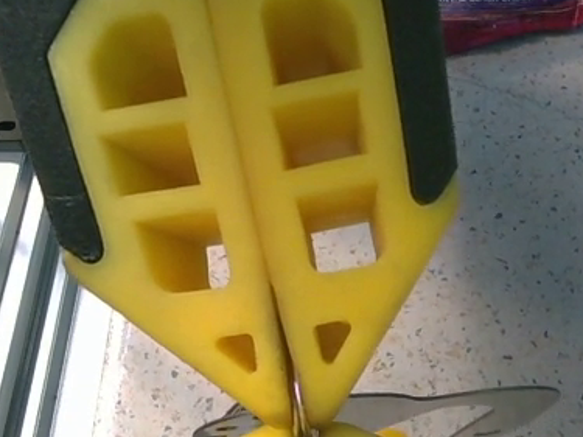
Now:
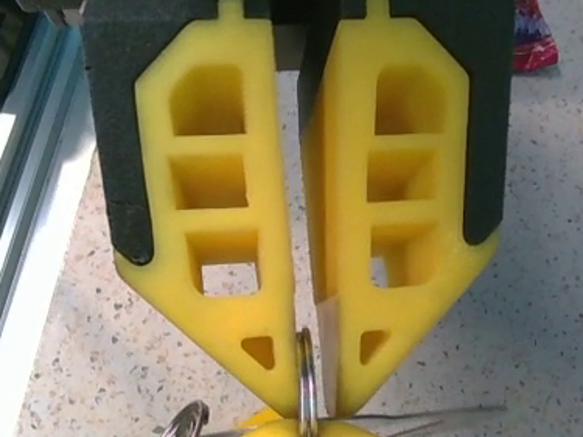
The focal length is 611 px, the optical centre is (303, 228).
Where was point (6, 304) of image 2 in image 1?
[64, 351]
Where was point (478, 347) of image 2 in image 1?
[569, 331]
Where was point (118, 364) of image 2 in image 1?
[182, 399]
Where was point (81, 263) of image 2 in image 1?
hidden
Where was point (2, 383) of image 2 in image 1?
[67, 433]
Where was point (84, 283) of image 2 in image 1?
hidden
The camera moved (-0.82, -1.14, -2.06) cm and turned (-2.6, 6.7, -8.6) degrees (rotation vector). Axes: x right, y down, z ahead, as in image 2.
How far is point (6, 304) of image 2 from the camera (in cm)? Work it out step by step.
In image 1: (64, 351)
Lens distortion: small
With the camera's turn undone = (64, 351) rotated by (2.6, -6.7, 8.6) degrees = (-35, 284)
Disparity in x = -35 - 6 = -41 px
Pixels from centre = -35 - 303 = -338 px
Depth = (focal length * move right - pixels from centre * move ahead) / disparity = (611 * (-0.82) - (-338) * (-2.06)) / (-41) = (-501.02 - 696.28) / (-41) = -1197.3 / (-41) = 29.2 cm
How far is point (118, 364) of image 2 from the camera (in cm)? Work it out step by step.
In image 1: (182, 399)
Lens distortion: small
With the camera's turn undone = (182, 399) rotated by (2.6, -6.7, 8.6) degrees = (85, 349)
Disparity in x = 85 - 118 = -33 px
Pixels from centre = 85 - 303 = -218 px
Depth = (focal length * move right - pixels from centre * move ahead) / disparity = (611 * (-0.82) - (-218) * (-2.06)) / (-33) = (-501.02 - 449.08) / (-33) = -950.1 / (-33) = 28.8 cm
